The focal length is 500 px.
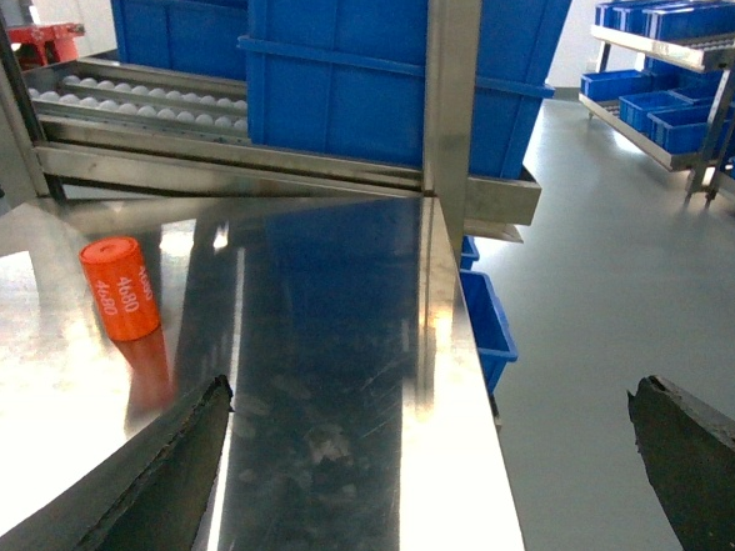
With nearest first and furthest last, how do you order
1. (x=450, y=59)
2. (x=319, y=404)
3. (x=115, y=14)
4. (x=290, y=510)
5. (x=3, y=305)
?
(x=290, y=510), (x=319, y=404), (x=3, y=305), (x=450, y=59), (x=115, y=14)

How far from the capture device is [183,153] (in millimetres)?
782

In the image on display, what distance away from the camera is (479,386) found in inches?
15.75

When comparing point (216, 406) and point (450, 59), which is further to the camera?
point (450, 59)

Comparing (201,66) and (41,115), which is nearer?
(41,115)

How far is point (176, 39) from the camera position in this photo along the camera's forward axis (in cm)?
117.1

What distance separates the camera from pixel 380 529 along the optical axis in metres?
0.296

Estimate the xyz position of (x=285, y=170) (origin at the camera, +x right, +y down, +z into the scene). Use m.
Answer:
(-0.128, -0.165, 0.789)

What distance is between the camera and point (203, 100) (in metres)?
1.096

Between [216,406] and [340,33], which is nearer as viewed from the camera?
[216,406]

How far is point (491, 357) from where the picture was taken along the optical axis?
107.2 centimetres

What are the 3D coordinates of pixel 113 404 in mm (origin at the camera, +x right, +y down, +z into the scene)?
(-196, 100, 390)

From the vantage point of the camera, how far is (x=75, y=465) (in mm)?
340

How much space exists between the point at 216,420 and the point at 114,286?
381 millimetres

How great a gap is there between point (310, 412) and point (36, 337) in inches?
10.81

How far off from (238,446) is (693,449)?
1.054ft

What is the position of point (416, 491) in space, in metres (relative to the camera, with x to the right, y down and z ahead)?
(0.032, 0.138, 0.317)

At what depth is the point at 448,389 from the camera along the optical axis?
1.306ft

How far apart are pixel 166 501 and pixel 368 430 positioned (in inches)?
11.78

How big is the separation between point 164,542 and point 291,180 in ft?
2.355

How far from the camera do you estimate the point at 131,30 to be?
3.818 feet

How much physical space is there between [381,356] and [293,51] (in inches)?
20.51

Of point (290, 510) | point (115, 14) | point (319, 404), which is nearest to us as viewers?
point (290, 510)
